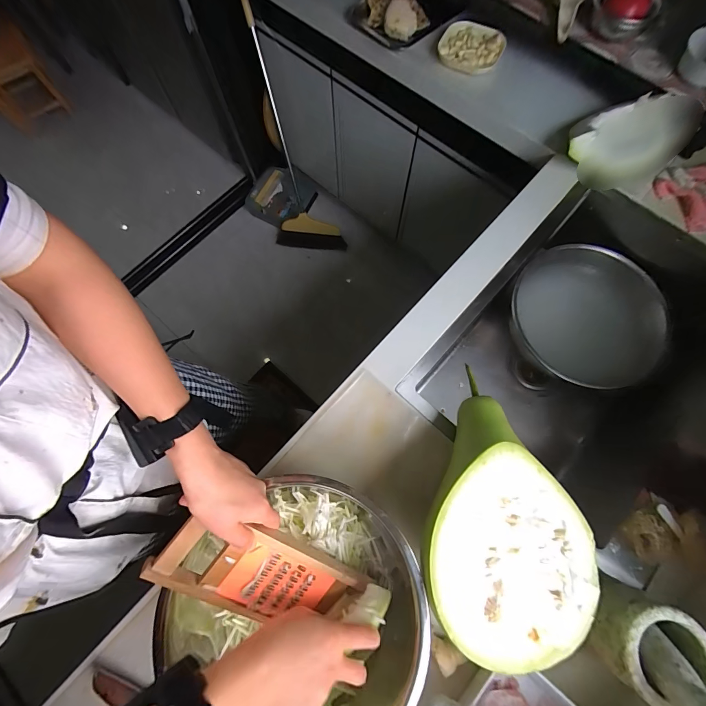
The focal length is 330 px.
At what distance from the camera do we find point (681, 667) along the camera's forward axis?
34.3 cm

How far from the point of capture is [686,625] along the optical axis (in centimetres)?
36.5

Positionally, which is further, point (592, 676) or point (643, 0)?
point (643, 0)

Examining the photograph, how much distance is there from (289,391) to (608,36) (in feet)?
4.309

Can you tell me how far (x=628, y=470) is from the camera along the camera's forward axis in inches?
22.83

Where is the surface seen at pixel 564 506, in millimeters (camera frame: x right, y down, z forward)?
(261, 189, 404)

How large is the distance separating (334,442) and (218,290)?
1.572 meters

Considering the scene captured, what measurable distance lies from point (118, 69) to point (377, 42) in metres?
1.840

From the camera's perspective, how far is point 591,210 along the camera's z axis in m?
0.694

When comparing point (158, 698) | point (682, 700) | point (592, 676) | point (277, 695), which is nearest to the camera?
point (158, 698)

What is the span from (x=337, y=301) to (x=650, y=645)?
5.017 ft

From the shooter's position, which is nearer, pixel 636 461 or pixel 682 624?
pixel 682 624

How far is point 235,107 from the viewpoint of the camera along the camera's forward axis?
45.99 inches

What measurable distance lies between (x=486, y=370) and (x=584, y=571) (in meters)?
0.413

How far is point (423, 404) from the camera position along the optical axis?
55.4 cm

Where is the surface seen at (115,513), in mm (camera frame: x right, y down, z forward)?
(-252, 170, 347)

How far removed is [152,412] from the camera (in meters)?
0.297

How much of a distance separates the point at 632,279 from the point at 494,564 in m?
0.650

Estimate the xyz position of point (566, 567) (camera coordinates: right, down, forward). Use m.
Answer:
(0.253, 0.254, 0.388)

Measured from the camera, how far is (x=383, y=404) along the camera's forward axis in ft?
1.766

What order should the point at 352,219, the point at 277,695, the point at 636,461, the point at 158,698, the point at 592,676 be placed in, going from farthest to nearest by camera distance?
the point at 352,219
the point at 636,461
the point at 592,676
the point at 277,695
the point at 158,698

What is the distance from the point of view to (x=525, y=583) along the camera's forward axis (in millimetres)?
372

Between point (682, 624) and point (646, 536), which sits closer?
point (682, 624)
